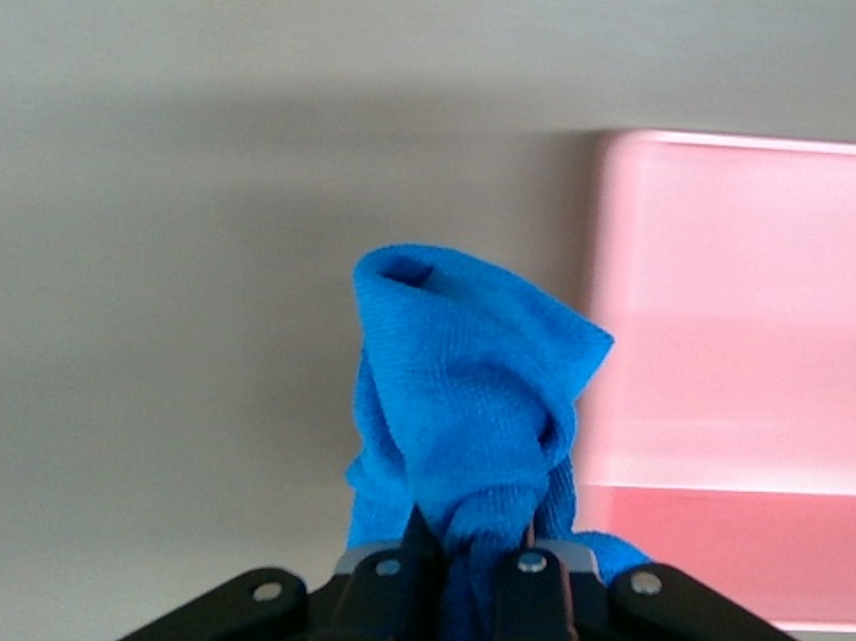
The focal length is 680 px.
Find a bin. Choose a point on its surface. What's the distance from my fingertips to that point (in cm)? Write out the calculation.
Where the fingertips would meet: at (476, 510), depth ~ 16.4 cm
Bin: at (835, 366), depth ~ 39.0 cm
Forward = object depth - fingertip depth = 39.0 - 16.4 = 22.6 cm
Right of the fingertips ~ 19.2 cm
Down from the fingertips ~ 0.0 cm
Distance = sqrt(forward**2 + right**2 + down**2) = sqrt(22.6**2 + 19.2**2 + 0.0**2) = 29.7 cm
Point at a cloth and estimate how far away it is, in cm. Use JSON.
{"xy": [463, 392], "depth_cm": 13.1}
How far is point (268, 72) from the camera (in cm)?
33.1
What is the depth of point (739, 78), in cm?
33.5
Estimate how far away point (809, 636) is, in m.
0.442
